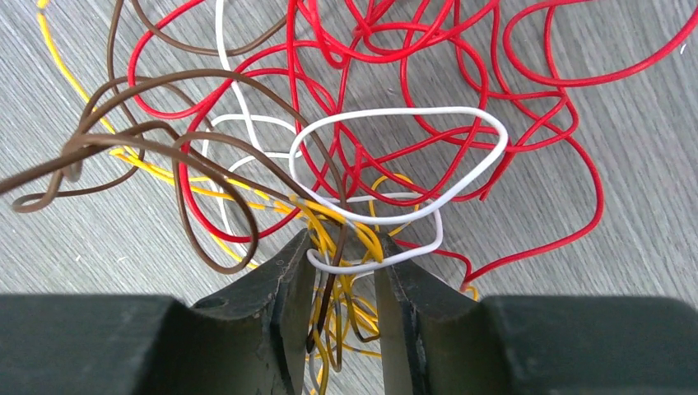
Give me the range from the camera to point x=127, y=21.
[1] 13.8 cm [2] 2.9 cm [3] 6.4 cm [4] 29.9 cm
[1]
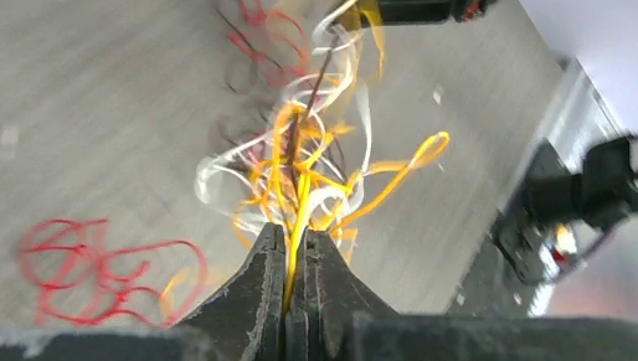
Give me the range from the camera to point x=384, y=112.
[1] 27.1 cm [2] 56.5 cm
[2]
